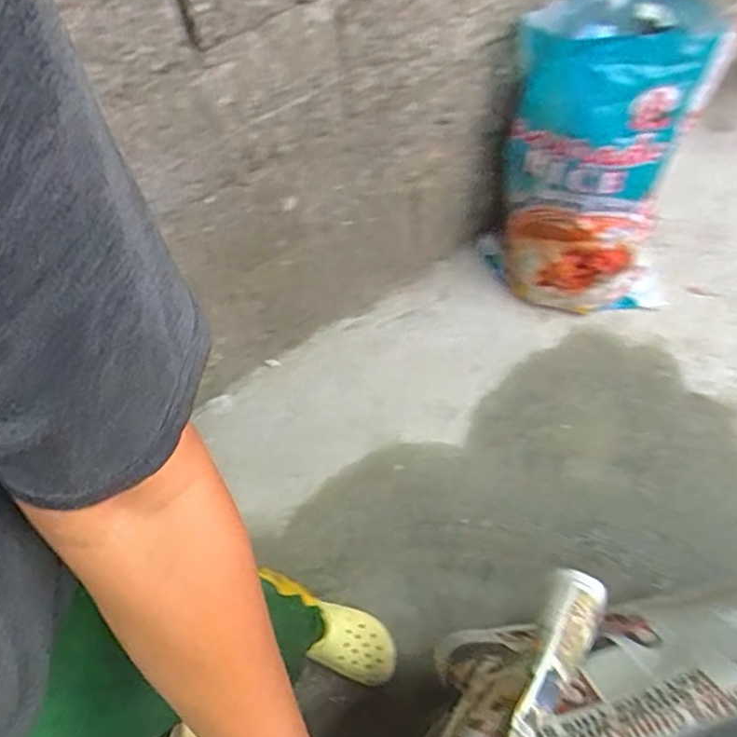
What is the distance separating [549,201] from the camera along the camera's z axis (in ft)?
4.362

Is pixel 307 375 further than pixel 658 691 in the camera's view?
Yes

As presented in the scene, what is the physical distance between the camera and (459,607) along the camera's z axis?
4.075 feet

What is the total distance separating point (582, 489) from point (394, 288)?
0.637m

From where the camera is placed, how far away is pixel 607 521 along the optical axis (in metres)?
1.312

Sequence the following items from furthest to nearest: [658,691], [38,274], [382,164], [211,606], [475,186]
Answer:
1. [475,186]
2. [382,164]
3. [658,691]
4. [211,606]
5. [38,274]

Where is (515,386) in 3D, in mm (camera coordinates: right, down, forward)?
(331, 42, 1473)

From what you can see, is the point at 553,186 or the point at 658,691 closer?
the point at 658,691

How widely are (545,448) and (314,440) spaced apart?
0.503 meters

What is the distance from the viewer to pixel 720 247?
157.6cm

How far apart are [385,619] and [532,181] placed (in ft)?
2.986

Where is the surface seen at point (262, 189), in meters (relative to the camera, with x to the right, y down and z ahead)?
(-0.183, -0.305, 1.135)

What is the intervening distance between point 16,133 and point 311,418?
4.241 feet

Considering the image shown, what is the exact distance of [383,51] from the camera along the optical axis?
1079mm

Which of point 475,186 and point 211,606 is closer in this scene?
point 211,606

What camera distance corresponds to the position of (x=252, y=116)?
1.025m

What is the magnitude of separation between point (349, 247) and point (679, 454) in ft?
2.684

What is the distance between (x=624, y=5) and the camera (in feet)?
3.855

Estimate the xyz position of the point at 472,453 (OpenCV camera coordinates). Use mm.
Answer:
(226, 185, 1406)

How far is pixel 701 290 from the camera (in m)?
1.533

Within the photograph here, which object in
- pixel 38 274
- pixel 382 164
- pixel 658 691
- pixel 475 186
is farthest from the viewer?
pixel 475 186

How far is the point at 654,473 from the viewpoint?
134.5cm

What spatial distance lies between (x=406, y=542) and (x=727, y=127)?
132.7 cm
